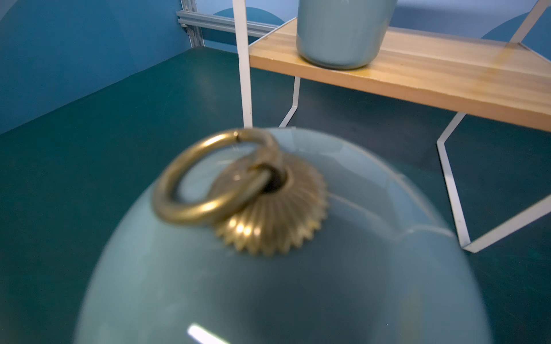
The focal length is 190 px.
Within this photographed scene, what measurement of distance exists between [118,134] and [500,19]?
79.9cm

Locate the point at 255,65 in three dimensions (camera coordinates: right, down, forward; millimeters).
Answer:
(-20, -97, 202)

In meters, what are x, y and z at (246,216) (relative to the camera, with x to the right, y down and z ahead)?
(-0.010, 0.016, 0.064)

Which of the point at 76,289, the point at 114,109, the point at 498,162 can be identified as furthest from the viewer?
the point at 114,109

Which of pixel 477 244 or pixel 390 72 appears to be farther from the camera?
pixel 477 244

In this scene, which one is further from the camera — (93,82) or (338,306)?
(93,82)

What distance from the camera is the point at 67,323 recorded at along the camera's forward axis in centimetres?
18.2

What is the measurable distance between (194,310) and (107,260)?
0.039 metres

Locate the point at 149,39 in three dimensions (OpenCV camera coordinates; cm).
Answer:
(-37.0, -34.1, 56.6)

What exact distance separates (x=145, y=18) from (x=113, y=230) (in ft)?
1.878

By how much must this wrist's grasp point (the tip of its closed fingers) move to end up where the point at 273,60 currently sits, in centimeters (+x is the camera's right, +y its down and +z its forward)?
(-0.2, -14.8, 9.8)

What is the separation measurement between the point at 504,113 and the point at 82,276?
41.0cm

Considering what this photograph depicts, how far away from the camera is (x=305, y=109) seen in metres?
0.461

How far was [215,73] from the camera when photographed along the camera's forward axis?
58.9cm

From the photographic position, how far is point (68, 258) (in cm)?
22.1

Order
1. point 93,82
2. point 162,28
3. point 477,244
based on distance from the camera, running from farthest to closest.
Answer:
point 162,28
point 93,82
point 477,244

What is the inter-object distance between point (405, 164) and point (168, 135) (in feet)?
1.448

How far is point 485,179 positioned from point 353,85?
327mm

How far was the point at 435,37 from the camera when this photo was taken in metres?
0.258

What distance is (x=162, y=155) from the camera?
0.339 m

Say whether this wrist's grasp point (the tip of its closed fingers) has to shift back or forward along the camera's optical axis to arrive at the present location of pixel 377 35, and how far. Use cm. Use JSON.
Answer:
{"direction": "forward", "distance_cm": 6.4}

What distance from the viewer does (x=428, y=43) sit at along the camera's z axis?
235 millimetres

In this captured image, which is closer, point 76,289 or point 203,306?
point 203,306

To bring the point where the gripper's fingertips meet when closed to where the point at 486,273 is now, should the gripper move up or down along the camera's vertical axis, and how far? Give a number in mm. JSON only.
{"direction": "down", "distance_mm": 67}

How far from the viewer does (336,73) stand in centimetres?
17.6

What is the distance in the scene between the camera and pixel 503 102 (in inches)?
5.58

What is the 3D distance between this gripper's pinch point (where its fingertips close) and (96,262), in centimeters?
24.4
